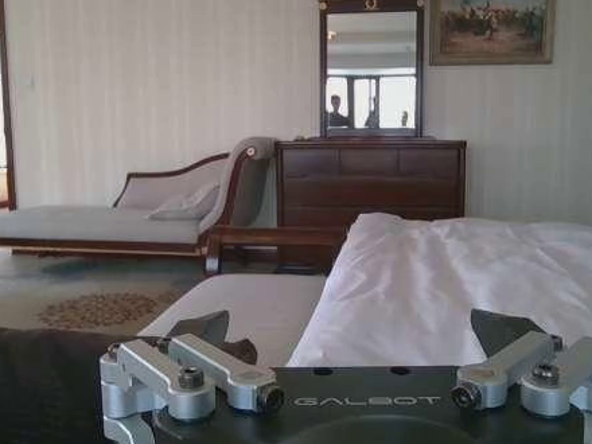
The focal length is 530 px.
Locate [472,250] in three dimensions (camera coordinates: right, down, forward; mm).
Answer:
(422, 69, 1252)

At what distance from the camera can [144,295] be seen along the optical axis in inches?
121.15

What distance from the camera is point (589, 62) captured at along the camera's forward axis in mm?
3328

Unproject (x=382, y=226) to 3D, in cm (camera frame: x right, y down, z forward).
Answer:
(25.7, 1.3, 156.2)

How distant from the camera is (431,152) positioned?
10.246 ft

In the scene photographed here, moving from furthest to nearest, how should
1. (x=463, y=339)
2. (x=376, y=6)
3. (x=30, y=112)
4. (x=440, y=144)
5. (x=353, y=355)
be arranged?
(x=30, y=112) → (x=376, y=6) → (x=440, y=144) → (x=463, y=339) → (x=353, y=355)

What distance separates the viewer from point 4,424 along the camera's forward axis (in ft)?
2.102

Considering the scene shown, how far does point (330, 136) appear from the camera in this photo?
11.913 ft

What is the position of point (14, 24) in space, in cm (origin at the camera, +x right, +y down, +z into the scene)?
(-204.9, -143.8, 388.9)

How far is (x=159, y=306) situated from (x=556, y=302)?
234.8cm

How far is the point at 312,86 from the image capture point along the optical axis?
3640mm

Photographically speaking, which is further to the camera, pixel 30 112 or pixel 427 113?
pixel 30 112

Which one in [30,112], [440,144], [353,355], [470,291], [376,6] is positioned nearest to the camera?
[353,355]

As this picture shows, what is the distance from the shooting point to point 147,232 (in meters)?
3.177

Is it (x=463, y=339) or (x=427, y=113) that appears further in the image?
(x=427, y=113)

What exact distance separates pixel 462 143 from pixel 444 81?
63.2 cm

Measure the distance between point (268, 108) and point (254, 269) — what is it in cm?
112.4

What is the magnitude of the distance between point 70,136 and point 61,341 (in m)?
3.669

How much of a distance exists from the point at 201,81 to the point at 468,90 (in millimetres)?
1854

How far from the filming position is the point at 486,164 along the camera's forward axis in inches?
139.41

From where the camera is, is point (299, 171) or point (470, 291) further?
point (299, 171)

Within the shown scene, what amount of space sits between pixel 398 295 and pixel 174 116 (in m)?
3.235

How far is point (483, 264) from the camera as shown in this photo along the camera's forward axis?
1116 millimetres
